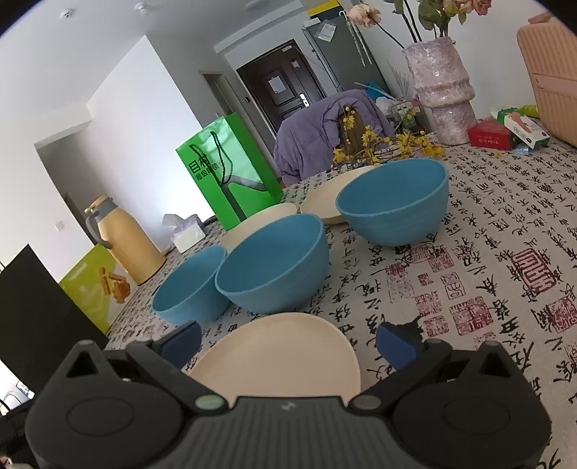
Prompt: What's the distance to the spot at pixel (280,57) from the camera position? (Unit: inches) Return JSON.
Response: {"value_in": 152.8}

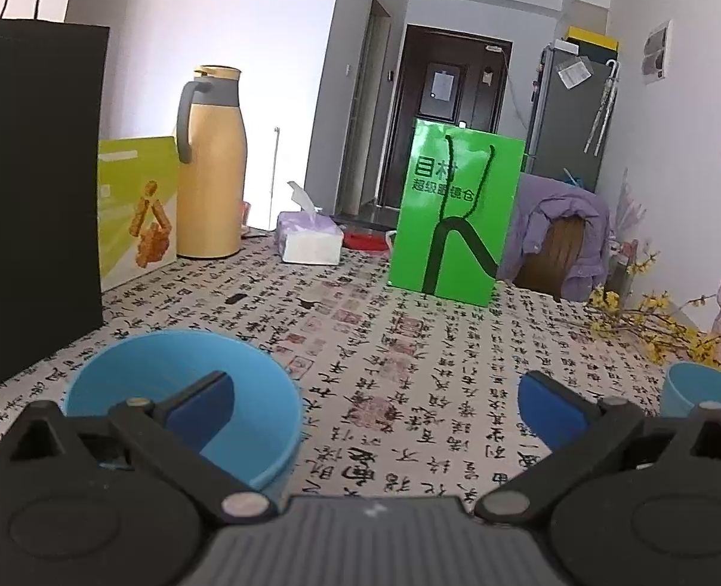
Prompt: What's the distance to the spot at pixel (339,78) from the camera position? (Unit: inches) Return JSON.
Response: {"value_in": 122.2}

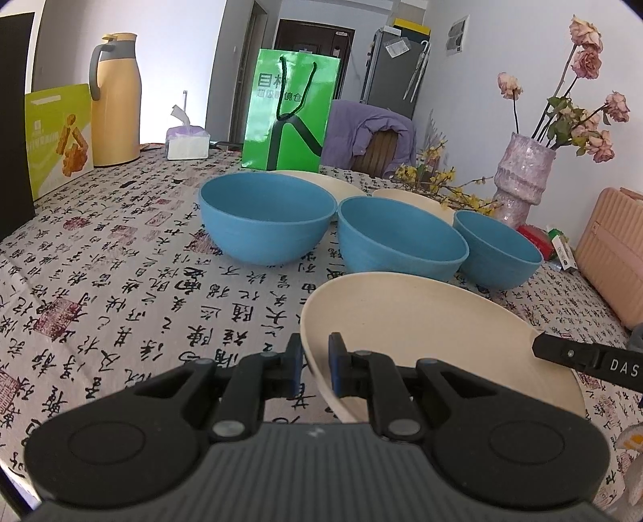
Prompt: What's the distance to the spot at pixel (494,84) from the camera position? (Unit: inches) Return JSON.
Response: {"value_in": 50.0}

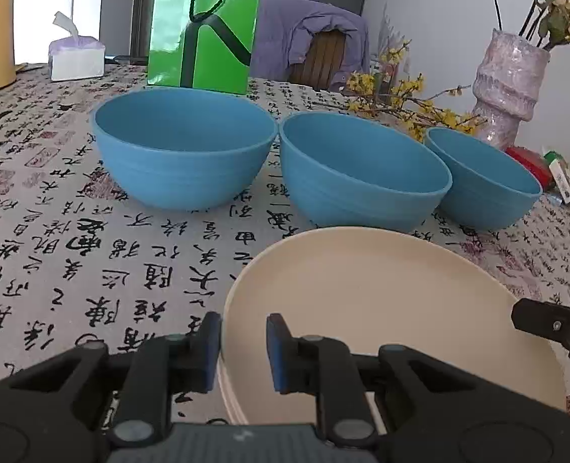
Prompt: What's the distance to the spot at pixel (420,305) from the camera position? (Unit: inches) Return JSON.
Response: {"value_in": 9.3}

